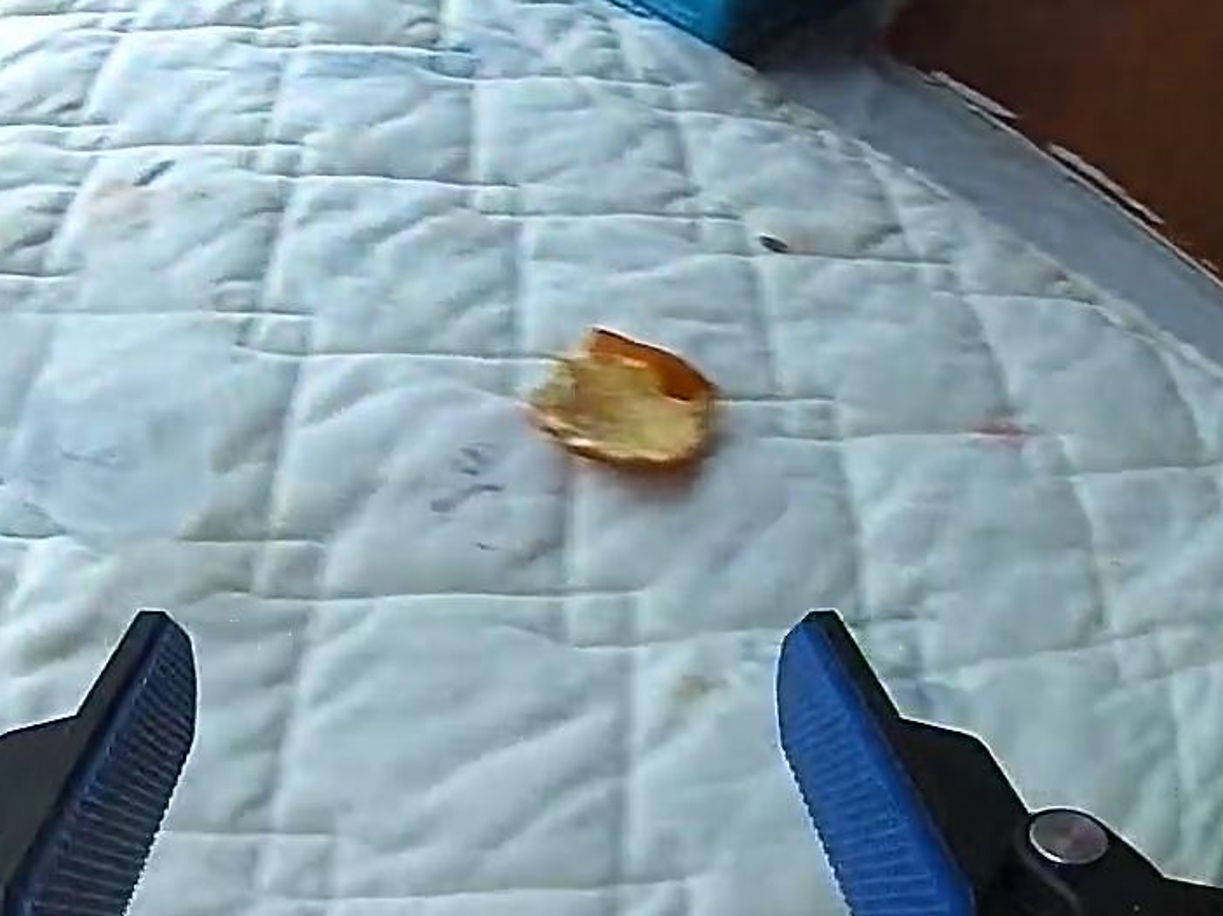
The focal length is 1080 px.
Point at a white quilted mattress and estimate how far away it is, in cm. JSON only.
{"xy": [98, 206], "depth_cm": 34.5}
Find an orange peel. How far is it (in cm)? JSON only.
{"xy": [621, 403], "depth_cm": 29.1}
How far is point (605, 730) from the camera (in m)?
0.241
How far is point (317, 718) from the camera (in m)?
0.239
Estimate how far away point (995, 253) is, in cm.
35.9
